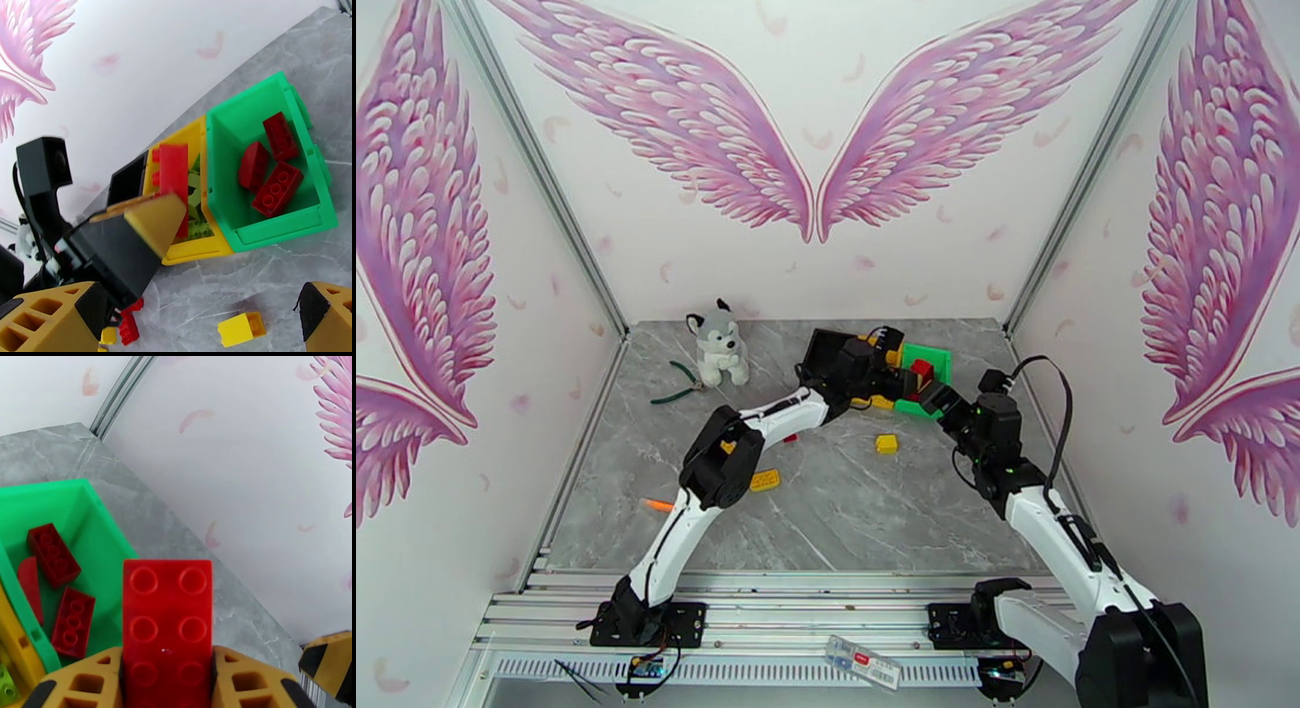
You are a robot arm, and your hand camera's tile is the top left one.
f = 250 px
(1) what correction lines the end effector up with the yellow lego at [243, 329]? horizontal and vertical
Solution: 4.3 cm to the right, 15.3 cm down
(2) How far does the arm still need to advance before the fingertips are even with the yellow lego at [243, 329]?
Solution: 6.0 cm
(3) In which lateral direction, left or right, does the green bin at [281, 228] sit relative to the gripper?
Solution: right
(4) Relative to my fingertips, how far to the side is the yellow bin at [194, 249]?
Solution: 0.9 cm to the left
